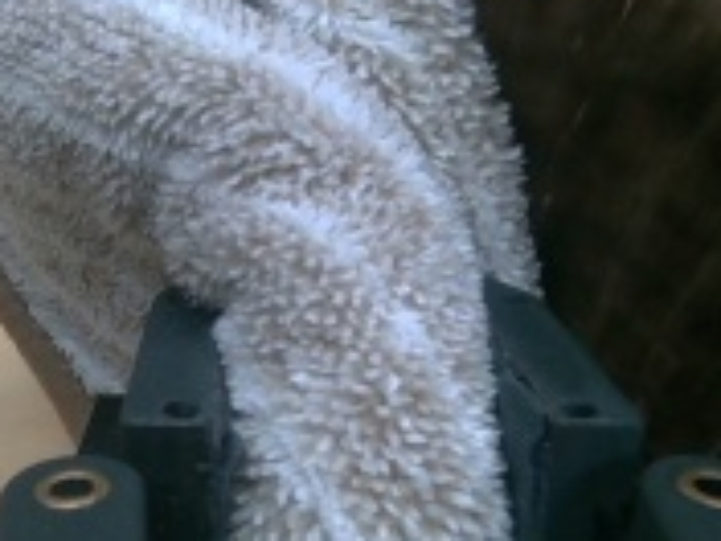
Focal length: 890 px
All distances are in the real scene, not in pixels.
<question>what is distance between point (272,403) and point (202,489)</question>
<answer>Roughly 1.2 centimetres</answer>
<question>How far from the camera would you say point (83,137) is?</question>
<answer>Roughly 9.2 centimetres</answer>
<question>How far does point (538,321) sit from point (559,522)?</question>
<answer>Roughly 2.3 centimetres</answer>
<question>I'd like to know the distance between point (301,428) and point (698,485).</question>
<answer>Roughly 3.4 centimetres</answer>
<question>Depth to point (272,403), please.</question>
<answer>Roughly 8.3 centimetres</answer>
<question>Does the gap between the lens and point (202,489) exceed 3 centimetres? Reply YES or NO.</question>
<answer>YES</answer>
